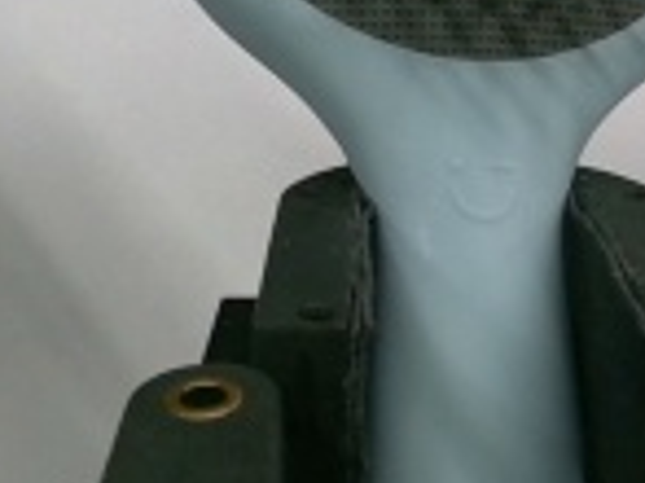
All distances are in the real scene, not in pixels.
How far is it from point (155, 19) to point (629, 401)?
0.276m

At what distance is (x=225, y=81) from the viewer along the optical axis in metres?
0.304

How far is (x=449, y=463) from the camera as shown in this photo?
0.086m

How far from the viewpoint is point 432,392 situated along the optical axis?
0.087 m

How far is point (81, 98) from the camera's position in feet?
0.944

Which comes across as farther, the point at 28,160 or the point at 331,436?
the point at 28,160

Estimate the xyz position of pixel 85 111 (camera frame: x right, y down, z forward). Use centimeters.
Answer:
(-6.9, -3.8, 28.3)

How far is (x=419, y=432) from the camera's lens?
8.7 cm

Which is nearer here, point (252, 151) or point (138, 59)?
point (252, 151)

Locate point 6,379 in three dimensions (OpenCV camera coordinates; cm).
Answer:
(-6.8, 3.0, 21.3)

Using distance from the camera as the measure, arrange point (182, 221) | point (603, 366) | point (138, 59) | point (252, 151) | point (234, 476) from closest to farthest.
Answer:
point (234, 476) → point (603, 366) → point (182, 221) → point (252, 151) → point (138, 59)

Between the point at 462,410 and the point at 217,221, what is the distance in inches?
6.94

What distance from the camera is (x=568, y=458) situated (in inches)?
3.44

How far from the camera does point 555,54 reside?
0.298 ft

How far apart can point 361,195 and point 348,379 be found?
0.94 inches

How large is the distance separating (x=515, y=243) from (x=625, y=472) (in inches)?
0.90

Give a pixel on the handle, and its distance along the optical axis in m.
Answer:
(462, 388), 0.087 m

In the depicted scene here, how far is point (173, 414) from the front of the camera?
6.7cm
